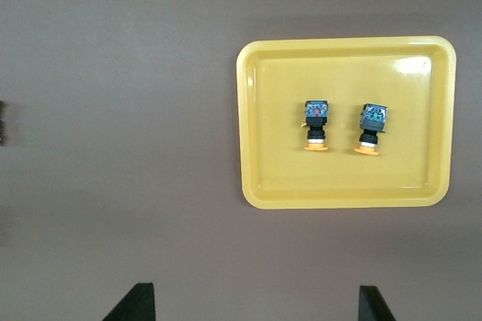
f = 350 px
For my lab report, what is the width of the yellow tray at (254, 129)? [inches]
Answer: Somewhere near 13.0 in.
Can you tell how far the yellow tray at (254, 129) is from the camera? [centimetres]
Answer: 56.7 cm, roughly.
